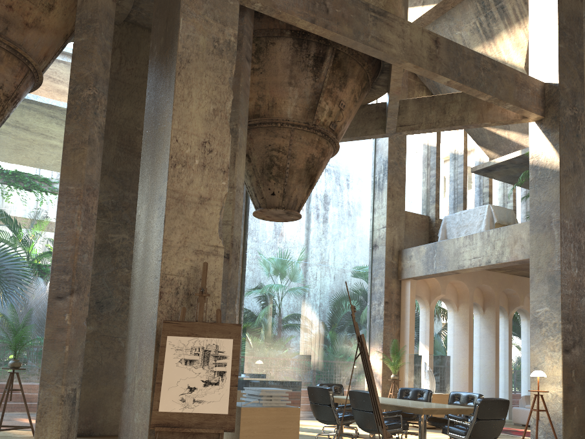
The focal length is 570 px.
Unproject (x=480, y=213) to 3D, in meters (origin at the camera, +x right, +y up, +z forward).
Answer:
(4.10, 0.11, 12.47)

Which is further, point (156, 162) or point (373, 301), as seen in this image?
point (373, 301)

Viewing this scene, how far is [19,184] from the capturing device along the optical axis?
1585 inches

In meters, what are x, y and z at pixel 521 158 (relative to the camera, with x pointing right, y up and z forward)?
(5.30, 1.39, 13.35)

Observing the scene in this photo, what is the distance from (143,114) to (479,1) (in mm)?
8002

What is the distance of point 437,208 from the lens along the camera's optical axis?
14.4m

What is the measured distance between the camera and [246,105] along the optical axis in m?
8.00

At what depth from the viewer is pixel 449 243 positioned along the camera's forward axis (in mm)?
12213

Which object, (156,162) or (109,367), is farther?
(109,367)

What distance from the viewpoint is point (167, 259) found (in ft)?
17.7

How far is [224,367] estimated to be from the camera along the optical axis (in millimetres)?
4819

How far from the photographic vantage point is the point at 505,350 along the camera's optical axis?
15109 millimetres

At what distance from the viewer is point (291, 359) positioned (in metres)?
47.6

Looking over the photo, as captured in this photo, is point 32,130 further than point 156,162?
Yes

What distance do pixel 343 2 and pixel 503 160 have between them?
22.9 feet

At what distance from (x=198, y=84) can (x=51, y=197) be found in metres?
53.3

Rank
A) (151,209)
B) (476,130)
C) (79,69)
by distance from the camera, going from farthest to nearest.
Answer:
1. (476,130)
2. (79,69)
3. (151,209)

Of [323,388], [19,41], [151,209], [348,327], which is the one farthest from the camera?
[348,327]

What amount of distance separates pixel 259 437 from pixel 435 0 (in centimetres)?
1111

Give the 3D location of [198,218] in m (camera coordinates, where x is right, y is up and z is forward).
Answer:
(-0.92, 0.00, 5.63)

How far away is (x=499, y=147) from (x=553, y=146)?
426 centimetres

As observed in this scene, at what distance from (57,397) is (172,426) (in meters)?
2.09

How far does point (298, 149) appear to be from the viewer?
916 cm
